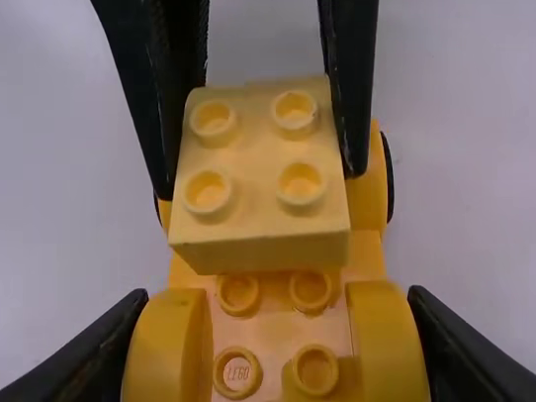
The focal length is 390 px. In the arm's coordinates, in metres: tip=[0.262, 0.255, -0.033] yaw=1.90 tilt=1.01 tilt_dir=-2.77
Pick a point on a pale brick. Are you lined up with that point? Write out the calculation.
Pale brick: pixel (261, 179)
Going straight down, the gripper lands at: (280, 311)
Offset right in the image ~ -0.001 m
Offset up in the image ~ 0.018 m
Image right, in the arm's axes = (cos(yaw), sin(yaw)) = (cos(1.90), sin(1.90)) = (-0.323, 0.946)
Image up, in the arm's axes = (-sin(yaw), cos(yaw)) = (-0.946, -0.323)
Move = offset right * image right + offset up * image up = -0.001 * (-0.323, 0.946) + 0.018 * (-0.946, -0.323) = (-0.017, -0.007) m
Goal = tip + move = (0.262, 0.255) + (-0.017, -0.007) = (0.245, 0.248) m
Length of the move = sqrt((-0.017)**2 + (-0.007)**2) = 0.018 m
Lined up (within 0.02 m)? 0.018 < 0.02, so yes
